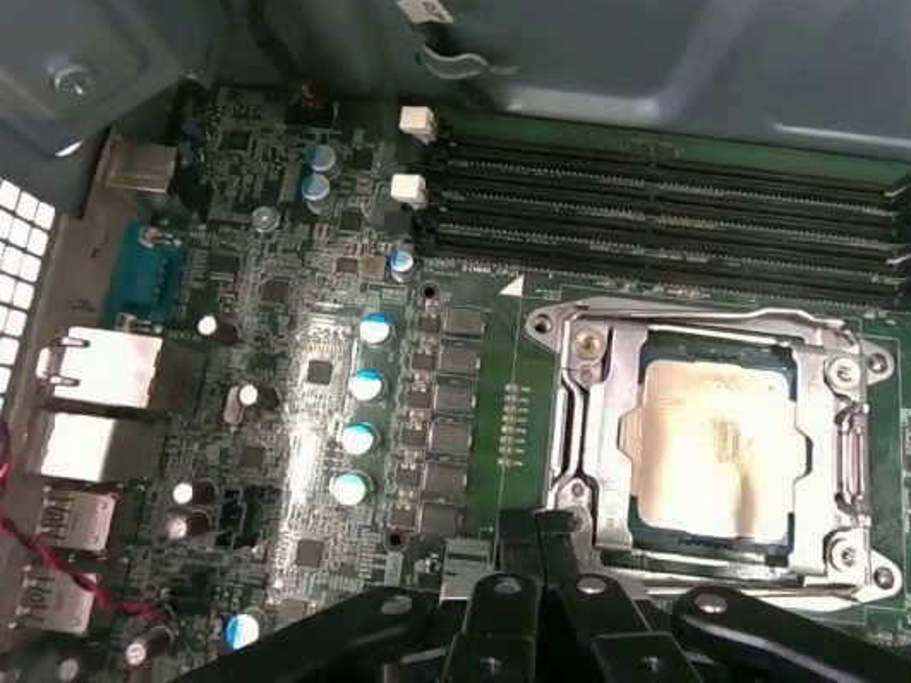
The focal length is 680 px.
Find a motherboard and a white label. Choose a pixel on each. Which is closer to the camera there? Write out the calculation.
Motherboard: at (378, 306), depth: about 18.9 cm
White label: at (422, 9), depth: about 16.4 cm
Compare the depths: 16.4 < 18.9
Closer: white label
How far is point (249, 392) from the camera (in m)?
0.171
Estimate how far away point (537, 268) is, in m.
0.192
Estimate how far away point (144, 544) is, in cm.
17.1
